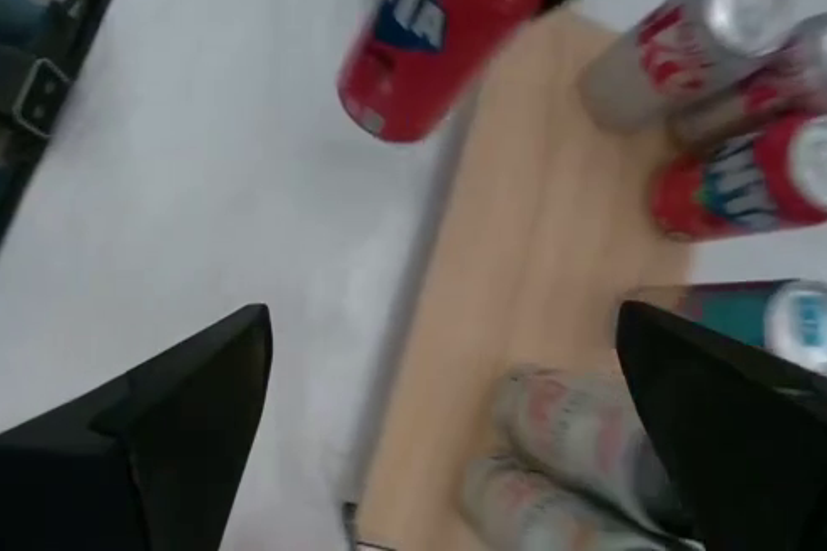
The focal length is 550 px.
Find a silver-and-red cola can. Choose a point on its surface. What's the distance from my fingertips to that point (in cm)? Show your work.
Where the fingertips would meet: at (444, 342), depth ≈ 10.9 cm
Silver-and-red cola can: at (711, 34), depth ≈ 29.6 cm
Forward = object depth - fingertip depth = 29.6 - 10.9 = 18.7 cm
Right of the fingertips ≈ 16.5 cm
Down from the fingertips ≈ -13.6 cm
Straight-line distance = √(forward² + right² + down²) = √(18.7² + 16.5² + (-13.6)²) = 28.4 cm
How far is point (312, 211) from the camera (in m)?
0.406
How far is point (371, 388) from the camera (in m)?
0.400
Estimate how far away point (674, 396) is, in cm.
9.1
